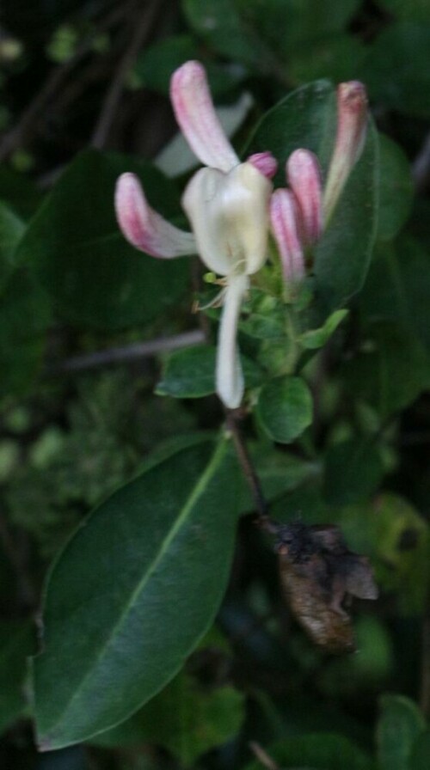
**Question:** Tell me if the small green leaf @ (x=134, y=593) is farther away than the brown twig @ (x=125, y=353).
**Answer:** no

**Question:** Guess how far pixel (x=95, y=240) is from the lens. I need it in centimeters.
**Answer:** Close to 24.5 centimeters.

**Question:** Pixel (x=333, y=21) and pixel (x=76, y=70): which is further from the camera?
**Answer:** Pixel (x=76, y=70), it's more distant.

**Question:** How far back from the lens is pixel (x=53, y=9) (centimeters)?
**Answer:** 32.1 centimeters or so.

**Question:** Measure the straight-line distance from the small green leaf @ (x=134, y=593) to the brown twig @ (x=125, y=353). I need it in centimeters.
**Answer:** Somewhere around 8.0 centimeters.

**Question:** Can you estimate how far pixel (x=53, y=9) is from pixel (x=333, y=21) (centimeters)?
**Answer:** Close to 6.5 centimeters.

